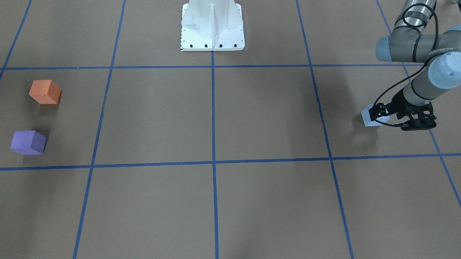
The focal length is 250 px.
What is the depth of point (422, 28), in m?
0.71
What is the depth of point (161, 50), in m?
1.02
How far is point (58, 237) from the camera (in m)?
0.72
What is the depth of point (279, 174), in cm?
83.1
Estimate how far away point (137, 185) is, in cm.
79.0
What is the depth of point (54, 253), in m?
0.70
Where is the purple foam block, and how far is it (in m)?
(24, 142), 0.771 m
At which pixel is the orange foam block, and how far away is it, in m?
(43, 91), 0.843 m
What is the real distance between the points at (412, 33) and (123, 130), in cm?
94.3
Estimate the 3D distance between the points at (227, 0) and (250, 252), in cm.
88.0
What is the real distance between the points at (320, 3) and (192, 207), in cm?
108.4
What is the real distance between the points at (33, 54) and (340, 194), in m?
1.25
